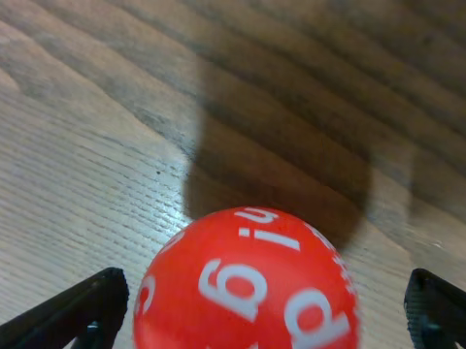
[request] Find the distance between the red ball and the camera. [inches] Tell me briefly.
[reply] Somewhere near 2.8 inches.
